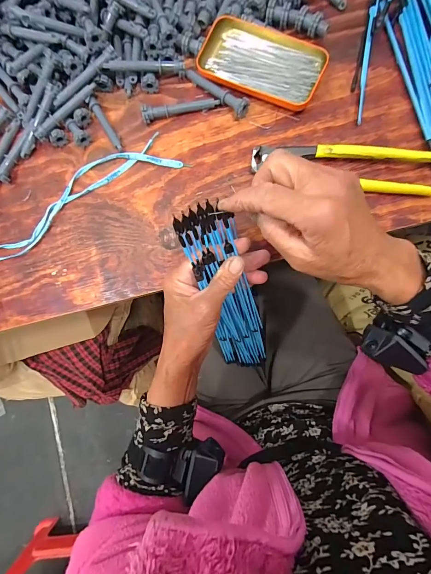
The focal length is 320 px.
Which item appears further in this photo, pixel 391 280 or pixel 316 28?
pixel 316 28

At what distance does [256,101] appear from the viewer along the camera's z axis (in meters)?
0.39

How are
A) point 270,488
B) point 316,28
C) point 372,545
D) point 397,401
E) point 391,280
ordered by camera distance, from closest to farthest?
1. point 372,545
2. point 391,280
3. point 270,488
4. point 316,28
5. point 397,401

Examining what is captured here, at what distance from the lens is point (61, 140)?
1.313ft

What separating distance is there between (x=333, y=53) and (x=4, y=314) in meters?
0.52

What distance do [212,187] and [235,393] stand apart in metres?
0.36

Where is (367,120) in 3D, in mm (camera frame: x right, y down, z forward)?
(181, -199, 376)

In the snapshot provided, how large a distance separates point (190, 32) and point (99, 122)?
0.515 feet

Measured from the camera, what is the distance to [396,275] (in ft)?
0.83

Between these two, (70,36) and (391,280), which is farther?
(70,36)

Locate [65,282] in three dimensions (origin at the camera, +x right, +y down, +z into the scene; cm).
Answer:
(-18.6, -0.6, 39.1)

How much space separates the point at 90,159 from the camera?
0.40 m

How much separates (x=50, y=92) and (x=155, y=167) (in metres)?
0.15

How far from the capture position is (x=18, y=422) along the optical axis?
1.22 metres

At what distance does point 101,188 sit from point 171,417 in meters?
0.28

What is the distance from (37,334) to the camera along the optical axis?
0.61 metres

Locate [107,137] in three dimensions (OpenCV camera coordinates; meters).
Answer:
(-0.138, -0.191, 0.401)

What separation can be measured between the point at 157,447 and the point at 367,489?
199mm

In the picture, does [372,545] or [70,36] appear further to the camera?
[70,36]

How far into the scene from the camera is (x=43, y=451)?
3.937 ft

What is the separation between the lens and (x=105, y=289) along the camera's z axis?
385 mm

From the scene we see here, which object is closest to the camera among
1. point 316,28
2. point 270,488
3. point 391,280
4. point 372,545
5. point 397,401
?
point 372,545

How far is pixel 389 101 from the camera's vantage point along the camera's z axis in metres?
0.38
